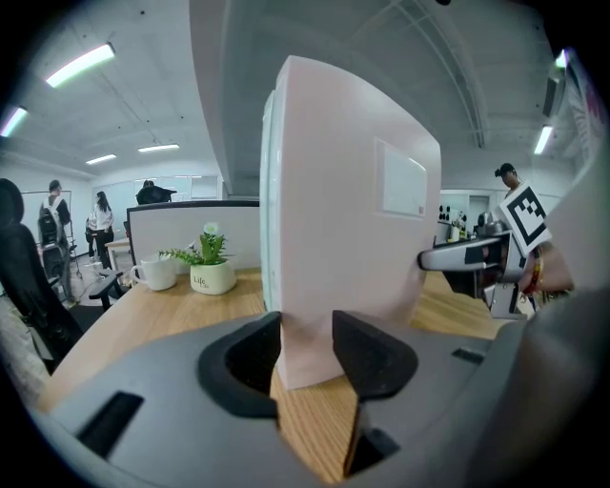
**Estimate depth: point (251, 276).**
Around 451 millimeters.

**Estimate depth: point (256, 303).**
Around 309 millimeters.

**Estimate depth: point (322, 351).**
Around 111 millimeters.

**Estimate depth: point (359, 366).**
Around 65 millimeters.

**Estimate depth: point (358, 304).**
Around 112 millimeters.

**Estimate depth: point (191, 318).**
Around 222 millimeters.

